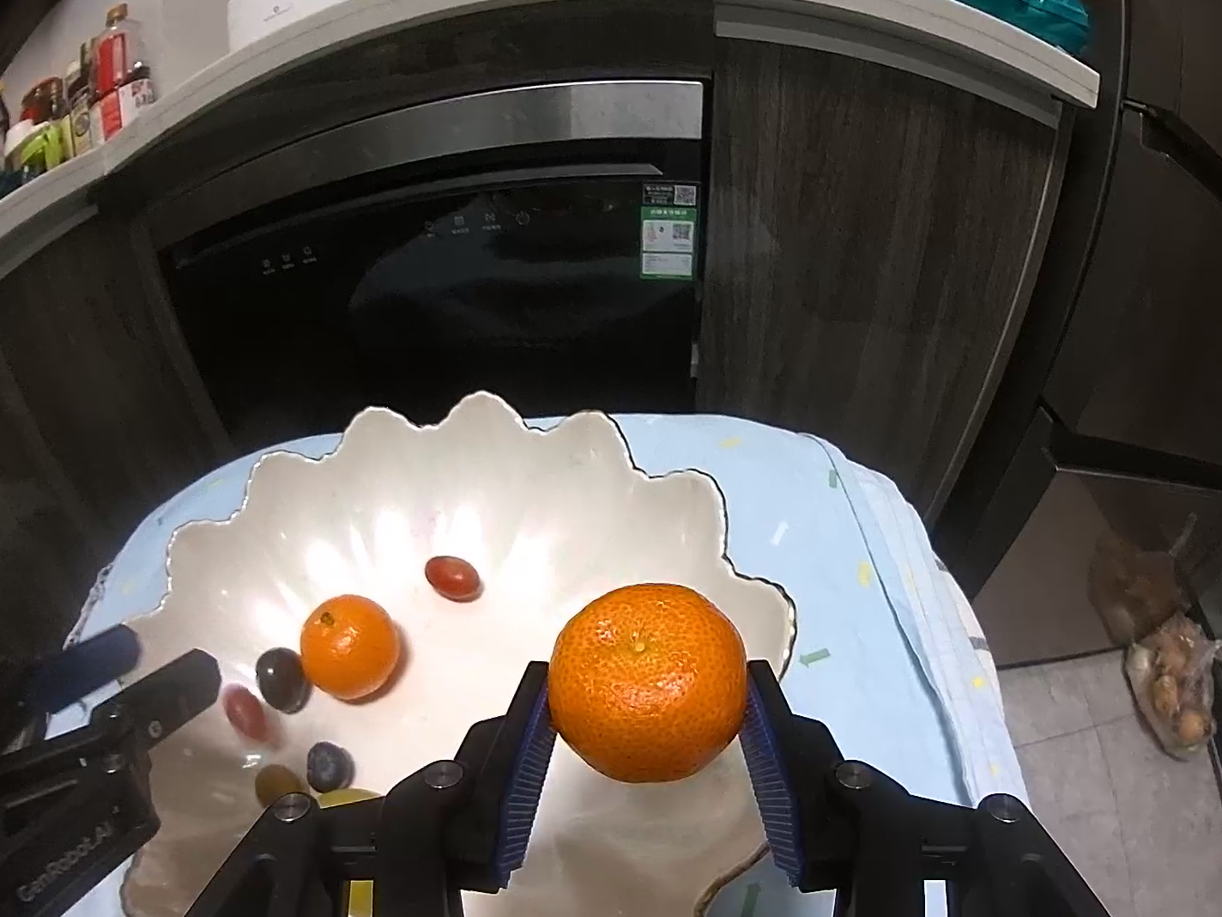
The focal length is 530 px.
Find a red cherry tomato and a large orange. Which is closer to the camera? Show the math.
Red cherry tomato: pixel (450, 577), depth ~ 23.1 cm
Large orange: pixel (646, 666), depth ~ 9.6 cm
Depths: 9.6 < 23.1
Closer: large orange
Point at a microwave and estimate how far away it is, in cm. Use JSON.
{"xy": [512, 244], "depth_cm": 38.5}
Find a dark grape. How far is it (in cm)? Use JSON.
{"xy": [284, 685], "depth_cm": 18.6}
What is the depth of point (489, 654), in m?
0.221
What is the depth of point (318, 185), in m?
0.318
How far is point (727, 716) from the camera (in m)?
0.098
